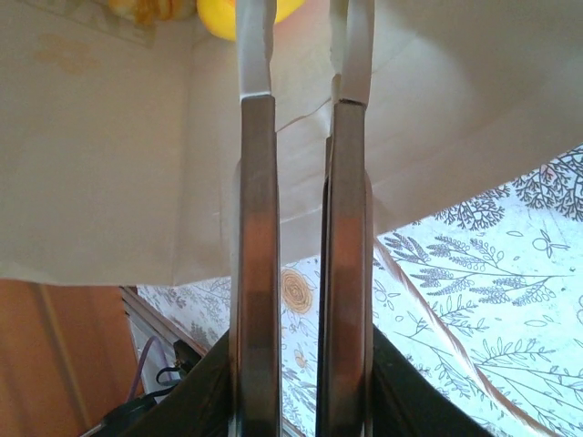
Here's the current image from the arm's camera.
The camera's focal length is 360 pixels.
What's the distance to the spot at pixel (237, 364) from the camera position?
roughly 0.071 meters
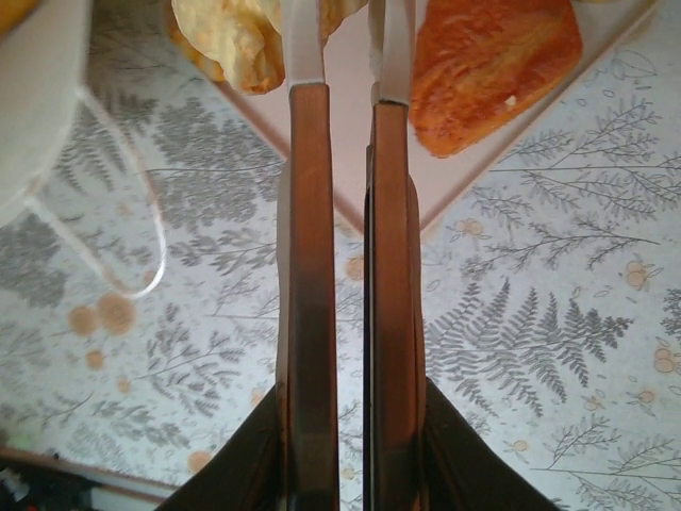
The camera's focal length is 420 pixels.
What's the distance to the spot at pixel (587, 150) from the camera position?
roughly 0.263 meters
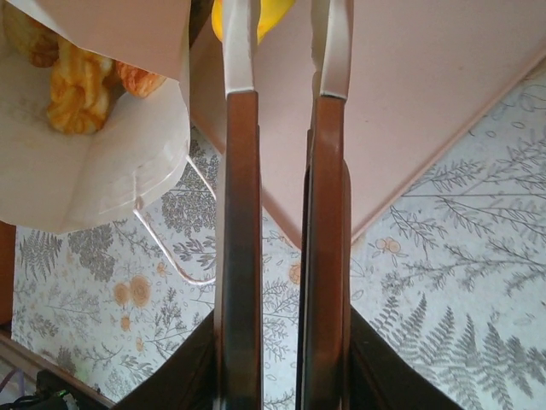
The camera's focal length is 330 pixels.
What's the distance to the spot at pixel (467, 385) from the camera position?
roughly 0.227 meters
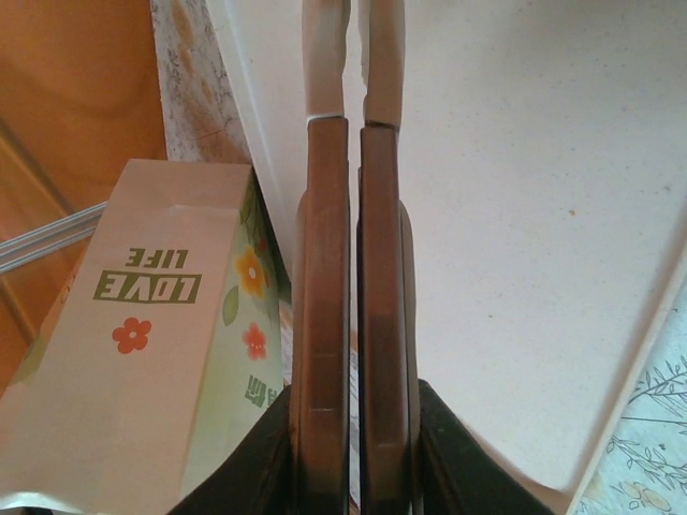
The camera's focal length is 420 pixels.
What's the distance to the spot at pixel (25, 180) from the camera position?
roughly 0.604 meters
